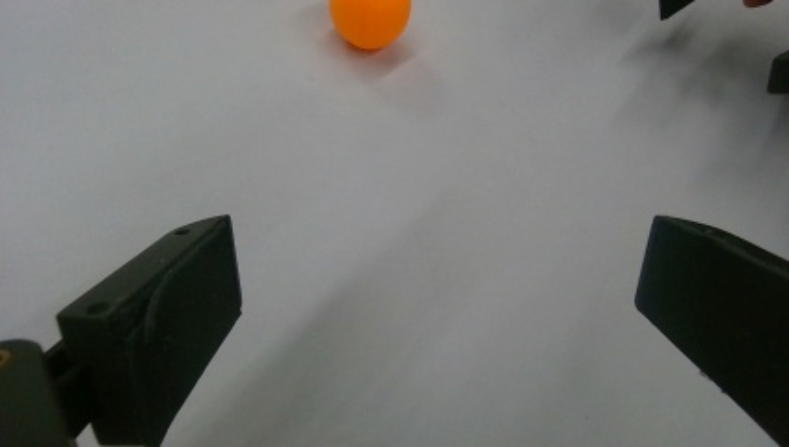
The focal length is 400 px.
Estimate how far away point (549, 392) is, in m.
0.146
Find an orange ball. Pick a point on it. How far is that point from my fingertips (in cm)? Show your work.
Where the fingertips would meet: pixel (431, 246), depth: about 11.2 cm
Orange ball: pixel (371, 21), depth: about 18.7 cm
Ahead = object depth - fingertip depth = 18.7 - 11.2 = 7.5 cm
Right of the fingertips: about -2.1 cm
Down from the fingertips: about -10.0 cm
Straight-line distance = sqrt(ahead^2 + right^2 + down^2) = sqrt(7.5^2 + (-2.1)^2 + (-10.0)^2) = 12.7 cm
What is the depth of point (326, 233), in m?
0.158
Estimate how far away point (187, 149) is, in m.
0.163
